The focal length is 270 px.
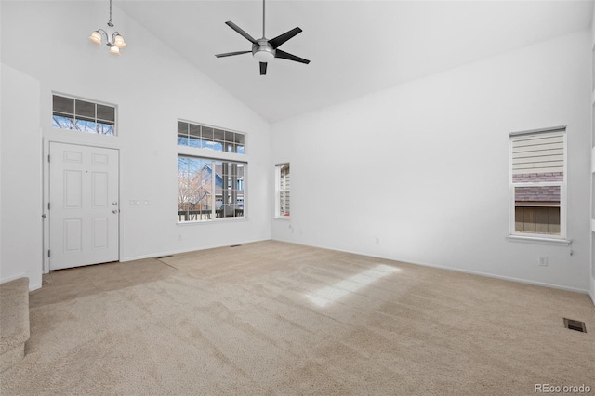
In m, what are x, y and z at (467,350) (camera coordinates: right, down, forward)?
(1.33, 1.20, 2.08)

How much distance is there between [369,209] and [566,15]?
3767 mm

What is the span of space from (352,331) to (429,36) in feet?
13.7

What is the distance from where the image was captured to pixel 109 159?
193 inches

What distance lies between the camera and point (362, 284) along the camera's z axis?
3654 millimetres

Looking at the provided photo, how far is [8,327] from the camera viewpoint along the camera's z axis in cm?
203

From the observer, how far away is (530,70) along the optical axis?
3.69 metres

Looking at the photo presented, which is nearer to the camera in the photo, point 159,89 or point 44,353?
point 44,353

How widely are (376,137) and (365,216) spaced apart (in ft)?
5.30

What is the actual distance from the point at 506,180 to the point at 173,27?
6363 mm

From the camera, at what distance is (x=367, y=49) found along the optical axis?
176 inches

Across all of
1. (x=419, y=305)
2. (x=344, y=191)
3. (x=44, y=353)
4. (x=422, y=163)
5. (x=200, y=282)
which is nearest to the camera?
(x=44, y=353)

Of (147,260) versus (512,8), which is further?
(147,260)

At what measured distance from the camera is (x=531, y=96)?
3691mm

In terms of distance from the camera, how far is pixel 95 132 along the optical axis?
4.84 metres

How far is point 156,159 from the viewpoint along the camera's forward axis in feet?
17.9

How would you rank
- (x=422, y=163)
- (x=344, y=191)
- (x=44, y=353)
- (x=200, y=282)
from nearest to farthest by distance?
(x=44, y=353)
(x=200, y=282)
(x=422, y=163)
(x=344, y=191)

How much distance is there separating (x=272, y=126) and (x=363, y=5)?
13.7ft

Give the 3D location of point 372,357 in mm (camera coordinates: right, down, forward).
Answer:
(561, 1196, 1992)

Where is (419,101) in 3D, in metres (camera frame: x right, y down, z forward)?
(2.18, -1.72, 4.74)

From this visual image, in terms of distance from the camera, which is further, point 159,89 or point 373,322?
point 159,89

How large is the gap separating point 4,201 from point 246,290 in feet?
9.99

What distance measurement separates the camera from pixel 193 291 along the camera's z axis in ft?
11.1
